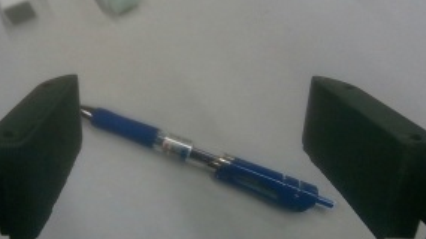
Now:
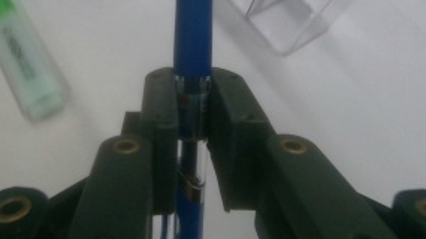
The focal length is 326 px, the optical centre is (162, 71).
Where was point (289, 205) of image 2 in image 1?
on the gripper
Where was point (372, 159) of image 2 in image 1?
out of view
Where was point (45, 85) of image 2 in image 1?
out of view
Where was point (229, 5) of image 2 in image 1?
out of view
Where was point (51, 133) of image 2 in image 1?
[130, 25]
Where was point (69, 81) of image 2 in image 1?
out of view
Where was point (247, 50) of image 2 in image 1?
out of view
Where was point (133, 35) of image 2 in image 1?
out of view
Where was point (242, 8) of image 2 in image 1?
out of view
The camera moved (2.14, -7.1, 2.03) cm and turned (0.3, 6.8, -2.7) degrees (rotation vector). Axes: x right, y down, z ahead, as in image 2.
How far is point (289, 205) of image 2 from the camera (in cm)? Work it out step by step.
Same point in image 1: it moves with the camera, so can't triangulate
Depth by eye: about 5.6 cm
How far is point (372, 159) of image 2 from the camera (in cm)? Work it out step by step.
Same point in image 1: out of view, so can't triangulate
Depth by eye: about 21.2 cm
